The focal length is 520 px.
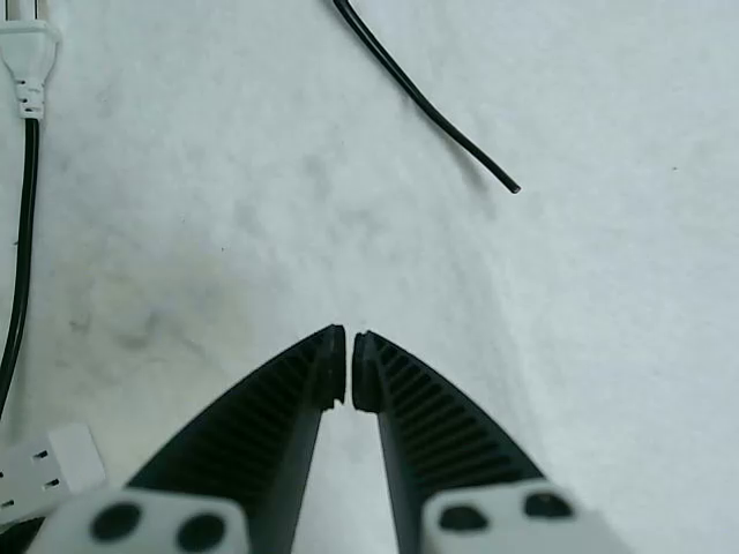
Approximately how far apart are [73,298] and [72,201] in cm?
4.2

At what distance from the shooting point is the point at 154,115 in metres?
0.221

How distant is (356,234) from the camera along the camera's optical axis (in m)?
0.217

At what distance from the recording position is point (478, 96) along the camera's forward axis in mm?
210

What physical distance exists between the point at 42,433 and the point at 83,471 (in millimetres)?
25

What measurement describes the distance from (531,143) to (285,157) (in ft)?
0.326

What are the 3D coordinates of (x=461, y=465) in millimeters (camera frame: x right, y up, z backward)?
(16, -33, -88)

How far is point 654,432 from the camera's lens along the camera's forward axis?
0.208 meters

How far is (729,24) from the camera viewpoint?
0.201 m

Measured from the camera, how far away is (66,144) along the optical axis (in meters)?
0.225

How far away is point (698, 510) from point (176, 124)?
26.3 cm

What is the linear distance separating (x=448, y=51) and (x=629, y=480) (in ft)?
0.609

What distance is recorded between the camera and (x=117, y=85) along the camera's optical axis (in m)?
0.222

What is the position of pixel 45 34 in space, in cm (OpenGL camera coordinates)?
(-13.4, 10.0, -22.1)

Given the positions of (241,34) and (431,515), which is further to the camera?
(241,34)

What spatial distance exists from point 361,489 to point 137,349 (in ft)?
0.369

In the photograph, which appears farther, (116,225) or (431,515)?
(116,225)

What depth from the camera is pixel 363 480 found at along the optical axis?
0.717 feet

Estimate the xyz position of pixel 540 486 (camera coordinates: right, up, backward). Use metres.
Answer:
(0.027, -0.033, -0.080)

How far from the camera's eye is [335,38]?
0.703 ft
